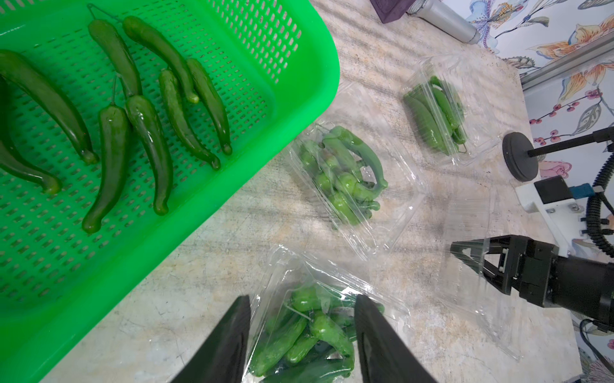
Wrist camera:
Prompt: Lining up with the small green pepper at pixel x=144, y=118 — what's the left/right and up/down move for the gripper?
Options: right: 0.142 m and up: 0.052 m | left: 0.142 m and down: 0.052 m | right: 0.142 m and down: 0.052 m | left: 0.142 m and up: 0.052 m
Response: left: 0.142 m and up: 0.052 m

Prompt: Must the end effector translate rightward to align with the green basket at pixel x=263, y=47?
Options: No | Yes
Response: No

Prompt: How far past the fingertips, in the pointing direction, is the small green pepper at pixel x=144, y=118?
Options: 0.134 m | 1.396 m | 0.293 m | 0.639 m
Response: 0.134 m

Prompt: Measured only along the gripper's pointing direction, how far away from the fingertips is the green basket?
Options: 0.467 m | 0.955 m | 1.952 m | 0.229 m
Response: 0.229 m

Prompt: How far should I advance the hand so its fingertips are level with the container at pixel x=372, y=232?
Options: 0.050 m | 0.183 m | 0.119 m | 0.077 m
Response: 0.183 m

